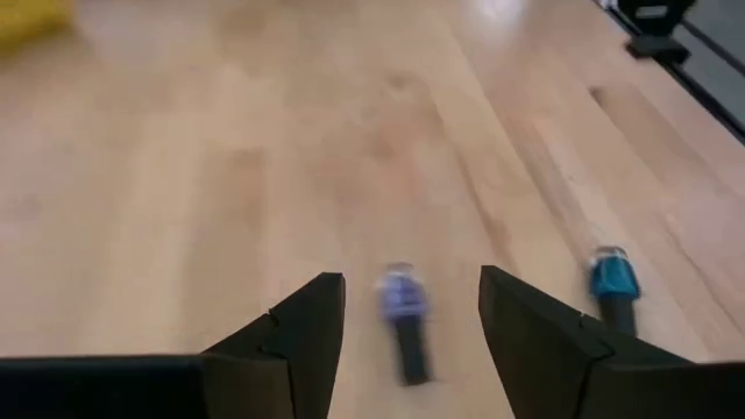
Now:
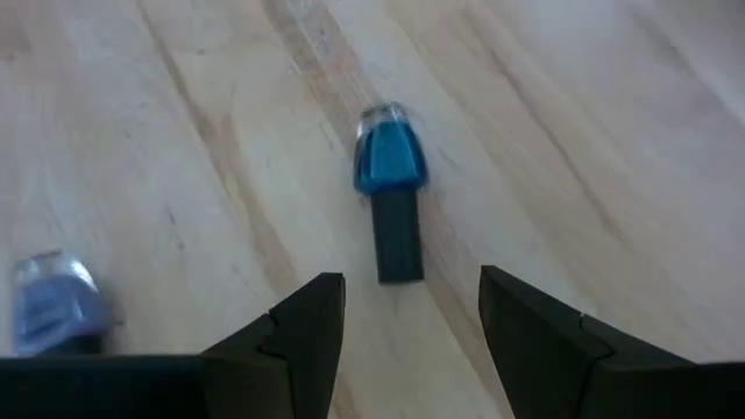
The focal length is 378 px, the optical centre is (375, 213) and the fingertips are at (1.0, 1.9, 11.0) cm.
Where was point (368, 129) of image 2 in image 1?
[598, 259]
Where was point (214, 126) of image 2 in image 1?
[496, 227]
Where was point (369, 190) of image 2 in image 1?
[599, 293]
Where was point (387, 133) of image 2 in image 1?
[613, 263]
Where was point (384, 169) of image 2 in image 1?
[613, 282]
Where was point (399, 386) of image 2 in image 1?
out of view
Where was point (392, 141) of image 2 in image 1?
[617, 268]
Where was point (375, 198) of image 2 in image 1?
[603, 298]
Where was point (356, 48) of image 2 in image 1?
[585, 211]
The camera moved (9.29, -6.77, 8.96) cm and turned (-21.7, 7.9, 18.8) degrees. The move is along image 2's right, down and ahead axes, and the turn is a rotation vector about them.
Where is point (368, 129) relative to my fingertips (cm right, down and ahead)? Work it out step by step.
Same point in image 1: (598, 259)
Lens distortion: small
With the camera's turn undone = (598, 259) rotated by (21.7, -7.9, -18.8) degrees = (523, 51)
Parallax in x = 523 - 368 = 155 px
Pixels from centre = 523 - 375 = 148 px
Depth = (focal length · move right - pixels from centre · move ahead) / parallax = (378 · 9.29 - 148 · 8.96) / 155 = (3511.62 - 1326.08) / 155 = 2185.54 / 155 = 14.1 cm
Right of the camera = (x - centre x) · depth / focal length = (368 - 375) · 14.1 / 378 = -0.3 cm
Down from the camera = (y - centre y) · depth / focal length = (129 - 213) · 14.1 / 378 = -3.1 cm
From the fingertips = (right, down, depth) - fingertips = (-0.3, -3.1, 14.1) - (1.0, 1.9, 11.0) = (-1.3, -5.0, 3.1) cm
Would closing now pinch that exact spot? no
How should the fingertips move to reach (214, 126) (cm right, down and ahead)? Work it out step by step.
Same point in image 1: (496, 227)
Lens distortion: small
With the camera's turn undone = (496, 227) rotated by (21.7, -7.9, -18.8) degrees = (422, 49)
Parallax in x = 422 - 214 = 208 px
Pixels from centre = 422 - 375 = 47 px
Depth = (focal length · move right - pixels from centre · move ahead) / parallax = (378 · 9.29 - 47 · 8.96) / 208 = (3511.62 - 421.12) / 208 = 3090.5 / 208 = 14.9 cm
Right of the camera = (x - centre x) · depth / focal length = (214 - 375) · 14.9 / 378 = -6.3 cm
Down from the camera = (y - centre y) · depth / focal length = (126 - 213) · 14.9 / 378 = -3.4 cm
From the fingertips = (right, down, depth) - fingertips = (-6.3, -3.4, 14.9) - (1.0, 1.9, 11.0) = (-7.3, -5.3, 3.9) cm
Would closing now pinch that exact spot? no
